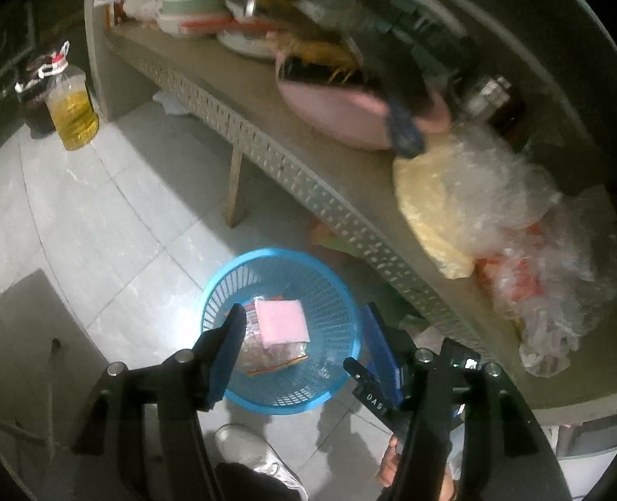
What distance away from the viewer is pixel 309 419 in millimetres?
487

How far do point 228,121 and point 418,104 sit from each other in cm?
24.5

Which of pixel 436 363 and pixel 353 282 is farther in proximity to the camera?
pixel 353 282

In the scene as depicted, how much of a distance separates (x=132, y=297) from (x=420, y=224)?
0.581m

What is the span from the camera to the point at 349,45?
0.665 feet

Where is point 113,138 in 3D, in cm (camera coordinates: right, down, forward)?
(-64.1, -36.6, 56.5)

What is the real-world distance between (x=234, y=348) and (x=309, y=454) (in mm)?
574

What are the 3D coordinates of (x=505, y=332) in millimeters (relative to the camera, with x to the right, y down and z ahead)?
(316, 132, 290)

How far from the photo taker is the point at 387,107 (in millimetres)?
186

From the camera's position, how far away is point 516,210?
0.215 m

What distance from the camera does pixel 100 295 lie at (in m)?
0.425

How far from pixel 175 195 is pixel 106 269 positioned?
0.269 metres

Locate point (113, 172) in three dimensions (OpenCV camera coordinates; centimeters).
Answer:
(-56.7, -22.6, 53.4)

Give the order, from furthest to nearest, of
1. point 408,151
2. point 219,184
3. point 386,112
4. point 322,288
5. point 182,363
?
1. point 219,184
2. point 322,288
3. point 386,112
4. point 408,151
5. point 182,363

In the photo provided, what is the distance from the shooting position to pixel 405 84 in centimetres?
23.6

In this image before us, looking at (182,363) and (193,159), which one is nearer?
(182,363)

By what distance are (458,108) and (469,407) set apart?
1.735ft

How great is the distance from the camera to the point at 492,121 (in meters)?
0.358

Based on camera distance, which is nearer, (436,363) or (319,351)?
(436,363)

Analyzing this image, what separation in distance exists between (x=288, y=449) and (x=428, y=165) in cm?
62.3

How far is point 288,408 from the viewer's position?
301mm

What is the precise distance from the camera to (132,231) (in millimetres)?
506

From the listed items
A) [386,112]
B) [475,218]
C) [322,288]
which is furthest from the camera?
[322,288]
